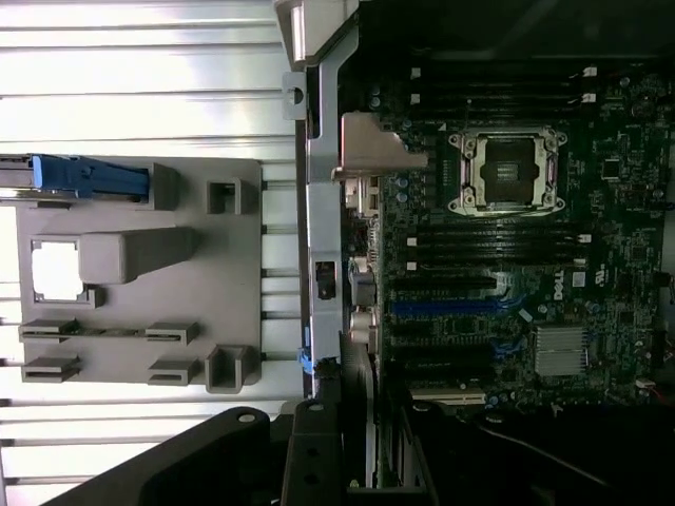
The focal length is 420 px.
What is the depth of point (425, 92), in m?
0.339
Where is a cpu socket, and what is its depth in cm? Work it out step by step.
Pixel: (509, 163)
Edges: (460, 172), (557, 172)
Span in pixels = 557 - 460 = 97 px
Actual span ≈ 8.5 cm
Distance = focal length * actual span / span in pixels = 420 * 8.5 / 97 = 36.8 cm
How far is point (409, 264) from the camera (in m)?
0.346
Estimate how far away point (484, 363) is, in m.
0.373
